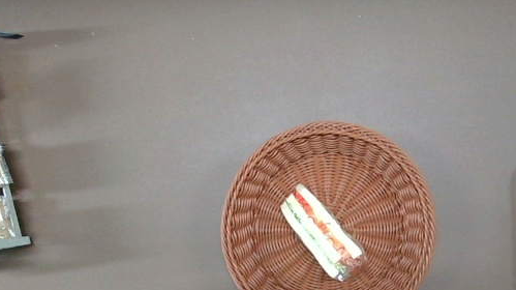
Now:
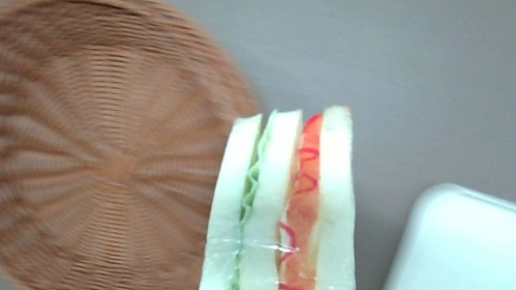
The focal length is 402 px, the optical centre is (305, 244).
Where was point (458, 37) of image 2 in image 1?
[502, 71]
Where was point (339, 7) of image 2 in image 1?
[424, 84]
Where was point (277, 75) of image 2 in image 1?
[401, 137]
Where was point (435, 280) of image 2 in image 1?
out of view
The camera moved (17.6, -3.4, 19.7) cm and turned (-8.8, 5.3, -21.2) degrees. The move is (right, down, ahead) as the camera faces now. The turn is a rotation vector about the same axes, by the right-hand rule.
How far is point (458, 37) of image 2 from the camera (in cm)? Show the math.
Same point in image 1: (502, 71)
Lens distortion: small
With the camera's turn undone = (502, 71) rotated by (8.8, -5.3, 21.2) degrees = (530, 85)
Shift in x = 530 - 458 = 72 px
Pixels from centre = 530 - 305 = 225 px
Depth = (focal length * move right - pixels from centre * move ahead) / shift = (402 * 17.6 - 225 * 19.7) / 72 = (7075.2 - 4432.5) / 72 = 2642.7 / 72 = 36.7 cm
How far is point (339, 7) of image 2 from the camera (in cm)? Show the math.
Same point in image 1: (424, 84)
Lens distortion: small
With the camera's turn undone = (424, 84) rotated by (8.8, -5.3, 21.2) degrees = (454, 66)
Shift in x = 454 - 339 = 115 px
Pixels from centre = 454 - 305 = 149 px
Depth = (focal length * move right - pixels from centre * move ahead) / shift = (402 * 17.6 - 149 * 19.7) / 115 = (7075.2 - 2935.3) / 115 = 4139.9 / 115 = 36.0 cm
